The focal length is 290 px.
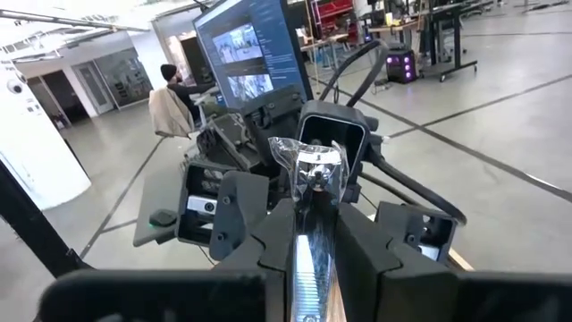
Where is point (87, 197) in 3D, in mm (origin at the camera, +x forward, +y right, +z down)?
(3751, -2600, 461)

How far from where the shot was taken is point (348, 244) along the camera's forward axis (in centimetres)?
7.9

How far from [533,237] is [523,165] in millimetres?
775

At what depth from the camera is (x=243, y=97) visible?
1.149 metres

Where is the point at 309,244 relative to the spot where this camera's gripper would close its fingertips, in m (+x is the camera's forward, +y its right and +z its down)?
(-0.014, -0.003, 0.009)

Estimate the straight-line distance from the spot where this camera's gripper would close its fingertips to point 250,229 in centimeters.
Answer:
6.1

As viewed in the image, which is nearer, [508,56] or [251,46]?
[251,46]

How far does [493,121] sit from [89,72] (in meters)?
6.091

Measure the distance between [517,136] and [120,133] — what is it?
5748 millimetres

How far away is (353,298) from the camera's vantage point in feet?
0.253

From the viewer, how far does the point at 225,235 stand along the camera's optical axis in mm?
184

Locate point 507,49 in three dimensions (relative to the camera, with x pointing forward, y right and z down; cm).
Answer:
(464.4, 358.6, -181.9)

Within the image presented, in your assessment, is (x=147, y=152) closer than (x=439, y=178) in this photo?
No

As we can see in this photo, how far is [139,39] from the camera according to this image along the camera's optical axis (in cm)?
511.2

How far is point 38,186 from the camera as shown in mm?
3542

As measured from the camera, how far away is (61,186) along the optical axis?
3679mm

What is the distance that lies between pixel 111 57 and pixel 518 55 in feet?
21.792

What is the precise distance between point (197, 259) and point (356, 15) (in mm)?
4783

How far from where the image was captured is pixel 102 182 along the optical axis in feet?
13.446

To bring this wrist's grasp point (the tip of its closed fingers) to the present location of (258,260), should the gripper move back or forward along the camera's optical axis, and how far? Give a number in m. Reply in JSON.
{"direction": "back", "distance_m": 0.047}

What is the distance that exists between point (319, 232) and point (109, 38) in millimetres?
6239

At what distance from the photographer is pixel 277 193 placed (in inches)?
7.91

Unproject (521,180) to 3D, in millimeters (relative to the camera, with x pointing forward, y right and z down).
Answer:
(2017, 1658, 129)

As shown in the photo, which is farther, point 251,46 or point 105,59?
point 105,59

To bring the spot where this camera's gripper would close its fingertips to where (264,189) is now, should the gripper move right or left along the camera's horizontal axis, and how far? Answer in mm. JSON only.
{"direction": "left", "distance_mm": 23}

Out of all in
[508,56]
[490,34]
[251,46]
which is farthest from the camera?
[490,34]

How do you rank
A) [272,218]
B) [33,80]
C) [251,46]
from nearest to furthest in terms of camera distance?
[272,218] → [251,46] → [33,80]
